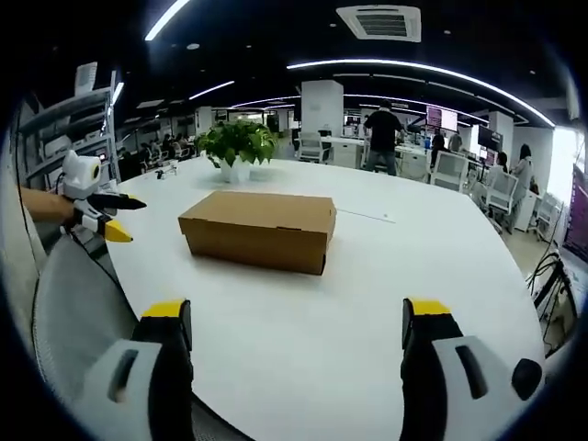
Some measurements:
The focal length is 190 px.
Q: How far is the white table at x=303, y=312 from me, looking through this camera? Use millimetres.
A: 262 mm
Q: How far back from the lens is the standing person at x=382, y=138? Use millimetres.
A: 2456 mm
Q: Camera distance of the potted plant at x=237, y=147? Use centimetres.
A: 75.8 cm
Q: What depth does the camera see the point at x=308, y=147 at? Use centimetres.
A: 347.1 cm
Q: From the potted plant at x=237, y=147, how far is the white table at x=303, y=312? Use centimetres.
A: 70.8 cm
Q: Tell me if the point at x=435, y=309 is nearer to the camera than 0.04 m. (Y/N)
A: N
